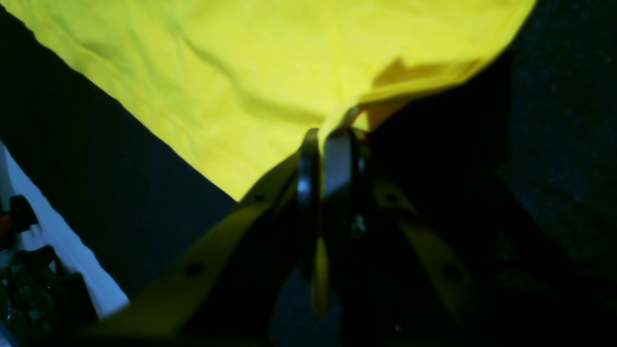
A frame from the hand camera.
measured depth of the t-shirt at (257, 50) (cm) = 14.6
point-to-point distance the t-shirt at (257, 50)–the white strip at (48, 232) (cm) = 43.6
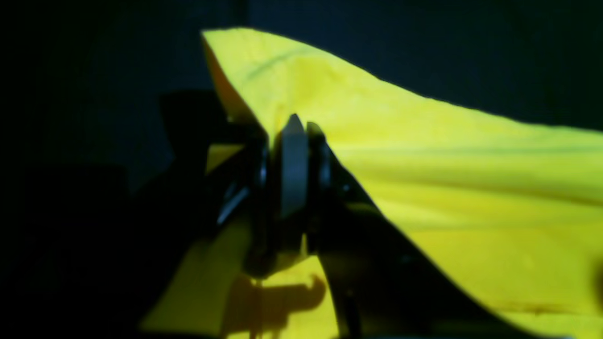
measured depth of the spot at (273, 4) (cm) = 22.1
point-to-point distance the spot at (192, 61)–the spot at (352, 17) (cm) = 12.4
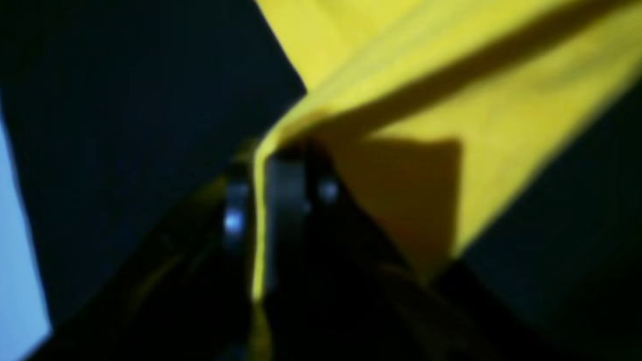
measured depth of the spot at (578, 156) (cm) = 16.1
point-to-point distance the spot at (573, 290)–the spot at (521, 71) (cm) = 7.3
